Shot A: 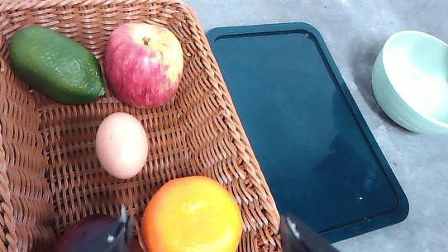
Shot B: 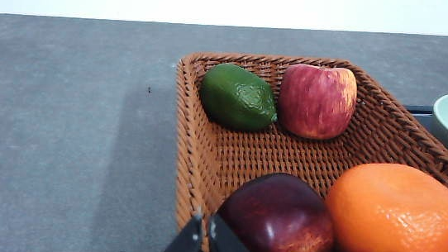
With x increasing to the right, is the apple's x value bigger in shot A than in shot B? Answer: no
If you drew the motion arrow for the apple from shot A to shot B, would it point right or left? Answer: right
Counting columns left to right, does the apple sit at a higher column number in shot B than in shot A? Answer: yes
